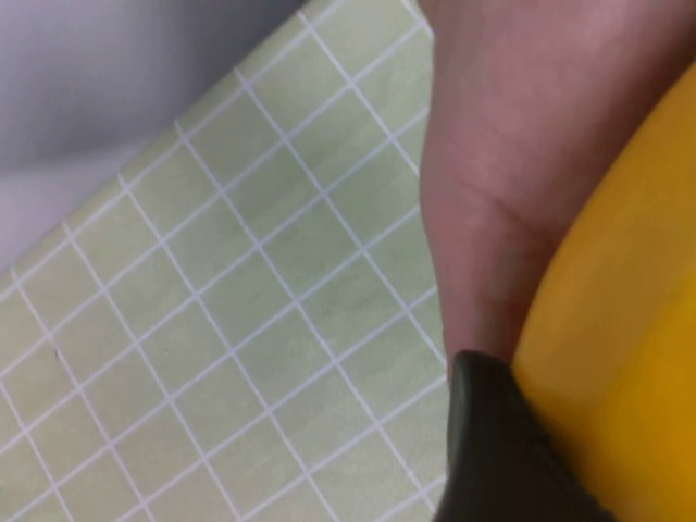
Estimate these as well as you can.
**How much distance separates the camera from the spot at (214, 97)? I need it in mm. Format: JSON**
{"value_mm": 406}

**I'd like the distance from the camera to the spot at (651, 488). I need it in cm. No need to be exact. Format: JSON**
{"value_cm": 7}

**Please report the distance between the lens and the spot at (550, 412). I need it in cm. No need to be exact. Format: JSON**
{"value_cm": 9}

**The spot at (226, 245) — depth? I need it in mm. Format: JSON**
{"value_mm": 396}

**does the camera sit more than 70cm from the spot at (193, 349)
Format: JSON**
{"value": false}

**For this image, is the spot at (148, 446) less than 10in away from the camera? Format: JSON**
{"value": false}

